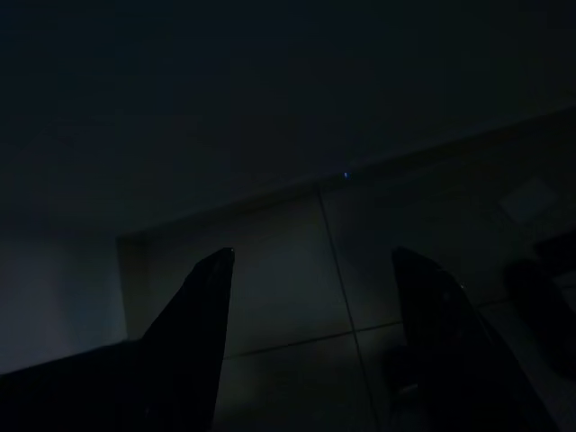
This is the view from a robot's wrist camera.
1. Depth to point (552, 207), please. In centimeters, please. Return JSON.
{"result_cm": 63.0}
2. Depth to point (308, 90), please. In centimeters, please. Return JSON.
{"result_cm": 35.5}
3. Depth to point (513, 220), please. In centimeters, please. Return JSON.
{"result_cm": 63.8}
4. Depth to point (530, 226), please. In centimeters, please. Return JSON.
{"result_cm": 63.0}
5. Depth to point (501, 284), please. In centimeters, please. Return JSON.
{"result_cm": 62.0}
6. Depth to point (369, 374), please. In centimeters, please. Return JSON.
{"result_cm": 63.4}
